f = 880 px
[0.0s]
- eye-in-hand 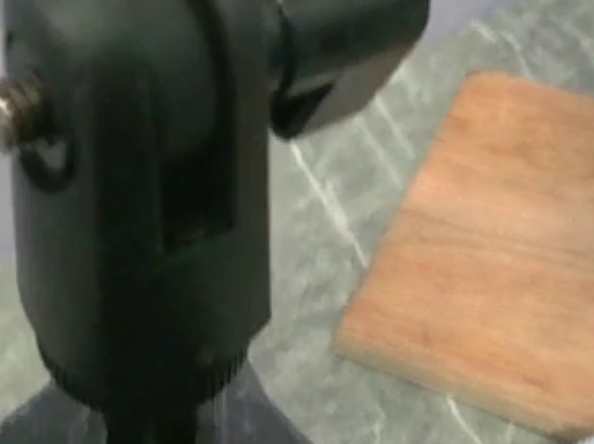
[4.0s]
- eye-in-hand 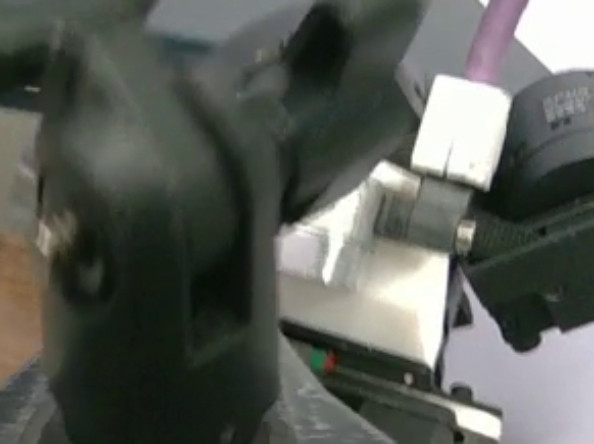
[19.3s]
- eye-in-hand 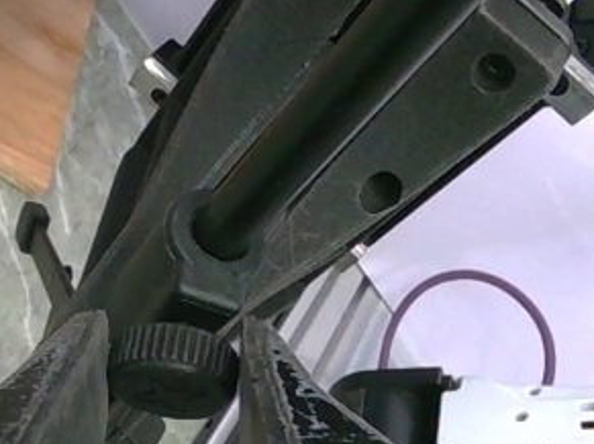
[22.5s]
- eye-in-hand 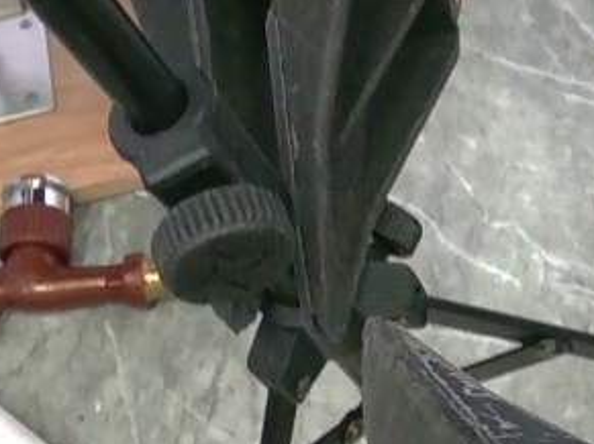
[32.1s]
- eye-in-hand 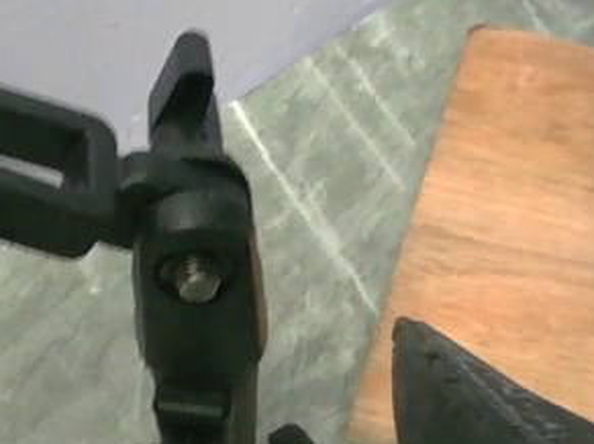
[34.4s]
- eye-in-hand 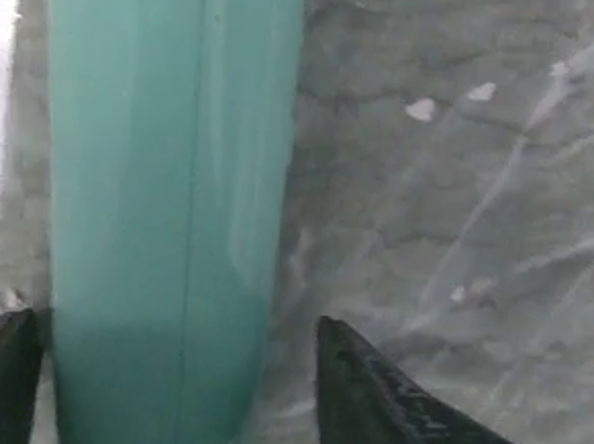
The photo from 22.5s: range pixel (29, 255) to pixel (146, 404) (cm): 9.5
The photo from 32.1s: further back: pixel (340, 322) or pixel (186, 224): pixel (340, 322)
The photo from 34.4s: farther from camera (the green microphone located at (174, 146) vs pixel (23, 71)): pixel (23, 71)
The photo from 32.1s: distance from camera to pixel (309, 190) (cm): 37.8
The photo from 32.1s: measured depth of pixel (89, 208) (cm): 11.1
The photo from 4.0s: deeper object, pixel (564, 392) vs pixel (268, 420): pixel (564, 392)
